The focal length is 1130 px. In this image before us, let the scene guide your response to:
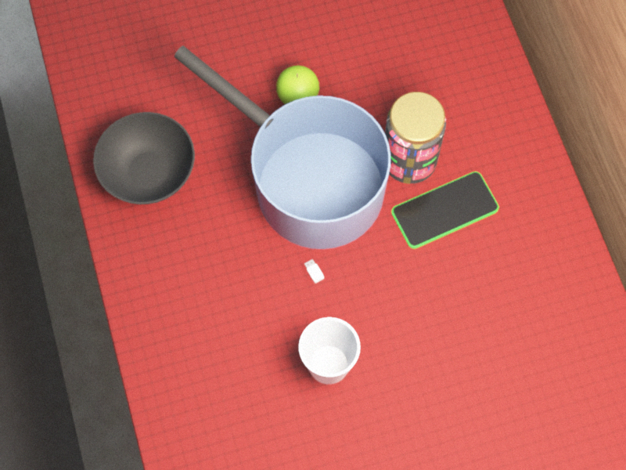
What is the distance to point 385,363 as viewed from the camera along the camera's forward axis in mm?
1632

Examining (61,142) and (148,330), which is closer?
(148,330)

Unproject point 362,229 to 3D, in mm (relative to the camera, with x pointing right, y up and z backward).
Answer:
(74, 9, -1678)

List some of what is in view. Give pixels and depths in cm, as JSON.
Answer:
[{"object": "pot", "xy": [311, 164], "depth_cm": 174.2}, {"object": "bowl", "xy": [144, 157], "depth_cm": 174.6}]

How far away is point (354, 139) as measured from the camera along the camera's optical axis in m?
1.75

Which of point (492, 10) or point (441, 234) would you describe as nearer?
point (441, 234)

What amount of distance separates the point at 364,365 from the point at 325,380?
8.0 centimetres

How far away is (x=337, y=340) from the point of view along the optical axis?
5.286 ft

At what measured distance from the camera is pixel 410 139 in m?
1.60

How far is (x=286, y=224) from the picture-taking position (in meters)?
1.63

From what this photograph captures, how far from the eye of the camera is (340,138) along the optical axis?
5.765 ft

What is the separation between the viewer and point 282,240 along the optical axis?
1.70m

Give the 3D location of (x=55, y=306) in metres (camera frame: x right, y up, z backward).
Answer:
(-0.588, -0.164, -2.586)

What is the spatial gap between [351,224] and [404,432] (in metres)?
0.30

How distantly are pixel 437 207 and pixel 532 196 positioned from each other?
0.485 feet

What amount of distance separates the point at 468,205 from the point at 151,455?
59.5cm

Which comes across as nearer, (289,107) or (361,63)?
(289,107)

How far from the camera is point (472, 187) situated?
172.2cm
